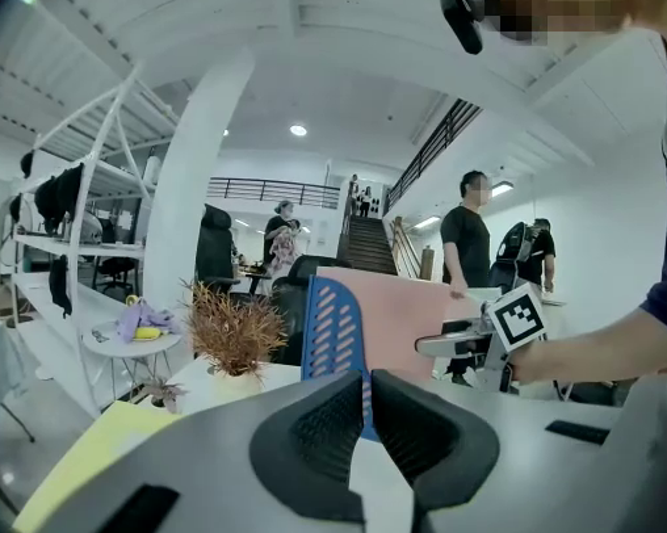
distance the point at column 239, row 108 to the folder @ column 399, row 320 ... 7.16 meters
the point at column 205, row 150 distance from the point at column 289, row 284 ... 1.04 meters
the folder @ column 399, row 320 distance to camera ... 0.30 meters
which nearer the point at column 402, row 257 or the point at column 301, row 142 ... the point at column 402, row 257
